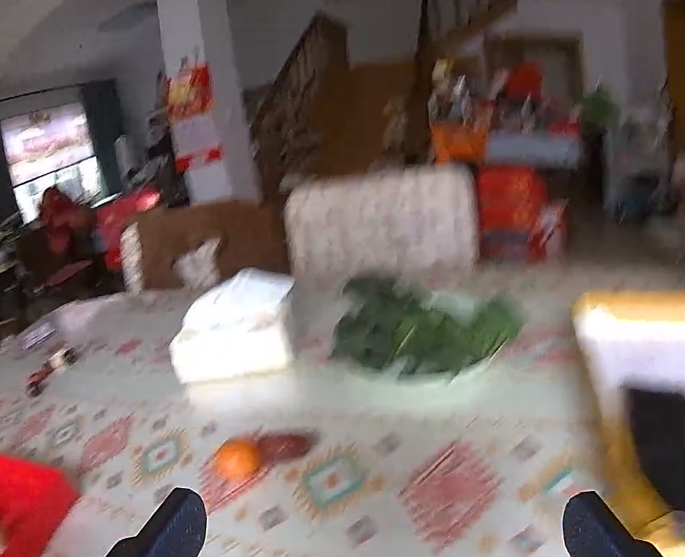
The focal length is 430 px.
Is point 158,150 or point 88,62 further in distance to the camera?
point 88,62

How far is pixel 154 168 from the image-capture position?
292.4 centimetres

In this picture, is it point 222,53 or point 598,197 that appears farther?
point 598,197

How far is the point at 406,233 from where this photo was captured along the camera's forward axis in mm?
941

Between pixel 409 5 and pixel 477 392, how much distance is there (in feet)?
16.134

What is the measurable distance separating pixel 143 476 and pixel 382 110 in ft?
13.023

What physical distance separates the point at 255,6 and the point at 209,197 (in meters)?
3.207

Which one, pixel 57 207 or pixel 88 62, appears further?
pixel 88 62

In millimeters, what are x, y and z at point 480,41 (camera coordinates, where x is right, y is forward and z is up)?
(1370, 3990, 2635)

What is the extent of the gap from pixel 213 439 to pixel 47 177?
21.078 feet

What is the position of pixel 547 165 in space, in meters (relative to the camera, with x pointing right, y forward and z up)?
(1.300, 2.543, 0.794)

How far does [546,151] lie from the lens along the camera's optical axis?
98.77 inches

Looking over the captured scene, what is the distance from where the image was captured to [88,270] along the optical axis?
3.310 m

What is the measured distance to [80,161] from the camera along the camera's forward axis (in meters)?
5.567

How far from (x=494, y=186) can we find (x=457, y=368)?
6.388ft

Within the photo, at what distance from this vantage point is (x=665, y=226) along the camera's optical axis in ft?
8.790

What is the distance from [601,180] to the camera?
133.38 inches

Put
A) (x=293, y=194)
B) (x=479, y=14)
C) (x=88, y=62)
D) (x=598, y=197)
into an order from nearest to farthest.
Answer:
1. (x=293, y=194)
2. (x=598, y=197)
3. (x=479, y=14)
4. (x=88, y=62)

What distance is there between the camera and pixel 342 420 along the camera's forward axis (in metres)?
0.379

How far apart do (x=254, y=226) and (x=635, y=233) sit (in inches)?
121.31

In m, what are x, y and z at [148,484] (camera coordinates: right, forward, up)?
(-0.187, 0.339, -0.180)

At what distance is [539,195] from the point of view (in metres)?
2.369

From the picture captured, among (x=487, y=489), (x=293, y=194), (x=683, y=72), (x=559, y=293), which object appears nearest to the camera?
(x=487, y=489)
